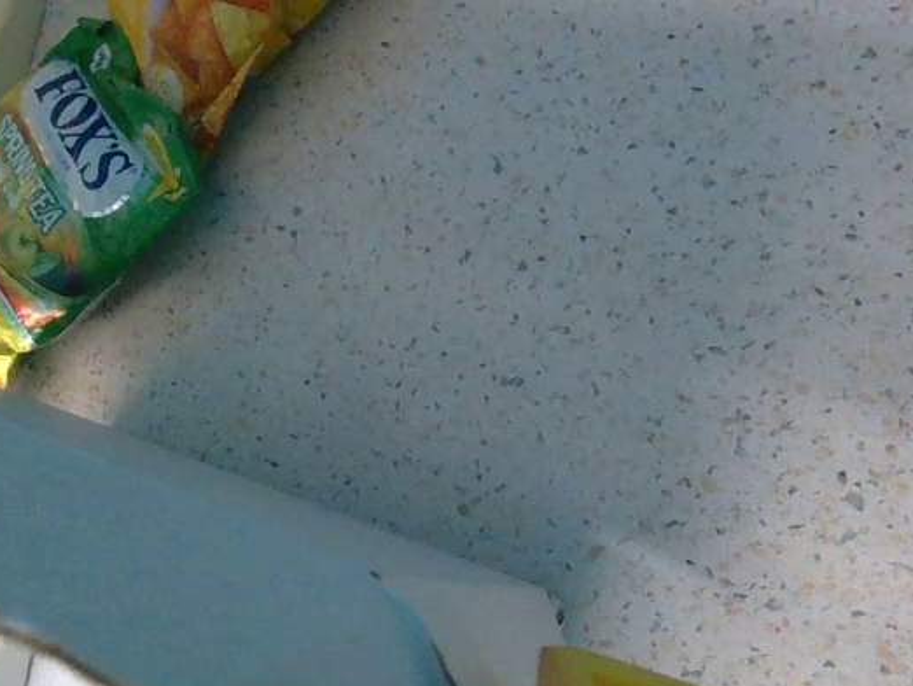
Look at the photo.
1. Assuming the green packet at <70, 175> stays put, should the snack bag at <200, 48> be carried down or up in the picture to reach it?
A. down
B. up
A.
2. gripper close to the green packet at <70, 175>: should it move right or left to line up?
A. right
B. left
B.
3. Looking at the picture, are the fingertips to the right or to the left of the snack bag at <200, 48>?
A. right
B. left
A.
